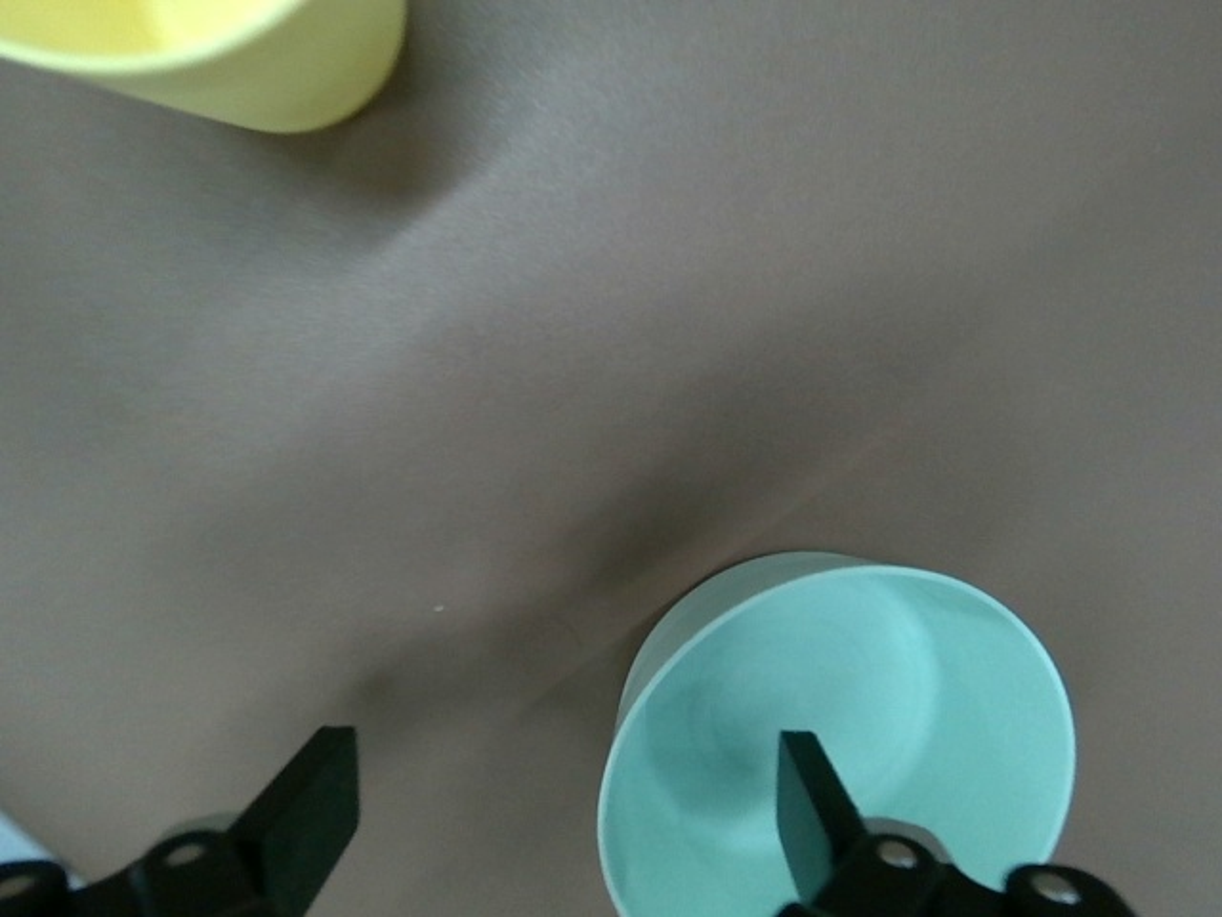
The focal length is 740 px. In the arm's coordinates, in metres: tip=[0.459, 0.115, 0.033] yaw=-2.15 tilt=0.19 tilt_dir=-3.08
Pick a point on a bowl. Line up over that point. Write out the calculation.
Bowl: pixel (842, 736)
Spot straight below the gripper: (562, 663)
Offset right in the picture ≈ 0.080 m
Offset up in the picture ≈ -0.030 m
Picture right, in the arm's axes = (cos(yaw), sin(yaw)) = (cos(-2.15), sin(-2.15)) = (-0.547, -0.837)
Picture up, in the arm's axes = (-sin(yaw), cos(yaw)) = (0.837, -0.547)
Move = offset right × picture right + offset up × picture up = 0.080 × (-0.547, -0.837) + (-0.030) × (0.837, -0.547) = (-0.069, -0.051) m
Target = tip + move = (0.459, 0.115) + (-0.069, -0.051) = (0.390, 0.064) m
Length of the move = √((-0.069)² + (-0.051)²) = 0.086 m
Lined up before moving (within 0.02 m)? 0.086 ≥ 0.02, so no
